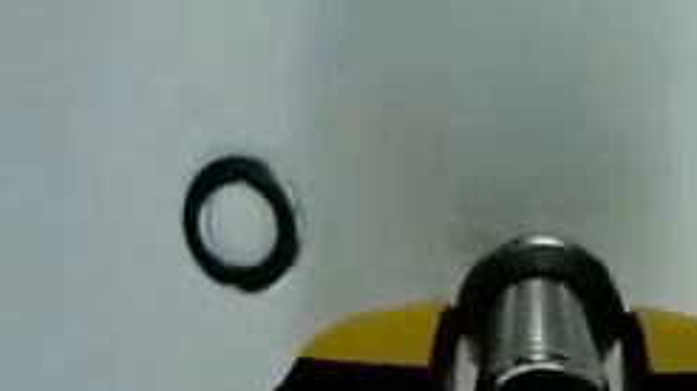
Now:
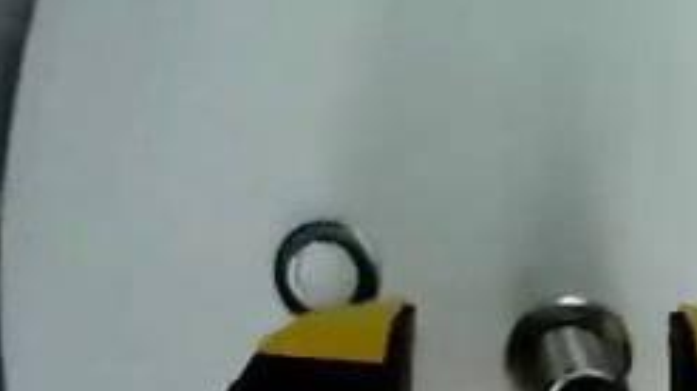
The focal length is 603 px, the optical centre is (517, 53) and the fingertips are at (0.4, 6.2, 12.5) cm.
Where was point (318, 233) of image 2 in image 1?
[231, 173]
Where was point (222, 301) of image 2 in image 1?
[154, 260]
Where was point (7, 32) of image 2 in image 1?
out of view
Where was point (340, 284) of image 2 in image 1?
[258, 234]
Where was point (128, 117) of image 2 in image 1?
[39, 63]
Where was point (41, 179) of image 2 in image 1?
out of view
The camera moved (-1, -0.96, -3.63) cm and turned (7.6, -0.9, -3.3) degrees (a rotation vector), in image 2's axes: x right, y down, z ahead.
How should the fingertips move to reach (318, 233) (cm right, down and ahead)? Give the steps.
Same point in image 1: (231, 173)
Lens distortion: too large to triangulate
Estimated depth ≈ 17.3 cm
Right of the camera ≈ -6.1 cm
Down from the camera ≈ 5.6 cm
Offset = (right, down, depth) − fingertips = (-6.1, 5.6, 17.3) − (0.4, 6.2, 12.5) = (-6.5, -0.6, 4.8) cm
Would closing now pinch that exact spot? no
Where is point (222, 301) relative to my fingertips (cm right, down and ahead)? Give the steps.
Same point in image 1: (154, 260)
Lens distortion: too large to triangulate
Estimated depth ≈ 16.7 cm
Right of the camera ≈ -9.6 cm
Down from the camera ≈ 8.1 cm
Offset = (right, down, depth) − fingertips = (-9.6, 8.1, 16.7) − (0.4, 6.2, 12.5) = (-10.0, 1.9, 4.2) cm
Would closing now pinch that exact spot? no
